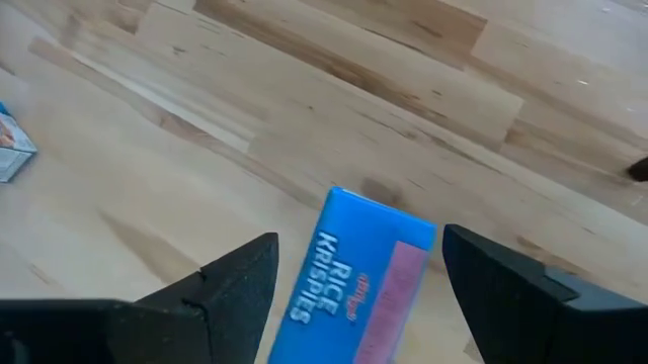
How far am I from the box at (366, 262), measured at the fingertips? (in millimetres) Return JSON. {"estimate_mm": 12}
